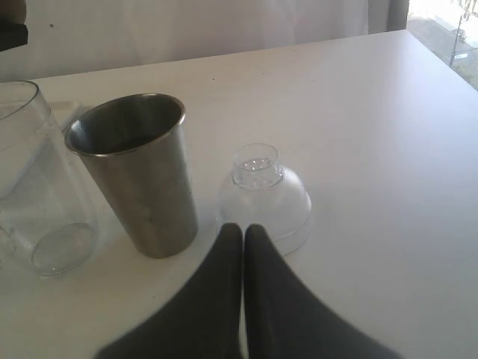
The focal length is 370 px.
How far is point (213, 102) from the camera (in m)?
0.58
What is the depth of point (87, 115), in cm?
29.4
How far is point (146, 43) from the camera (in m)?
0.74
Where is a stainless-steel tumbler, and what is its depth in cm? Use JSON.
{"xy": [127, 140], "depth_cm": 31.9}
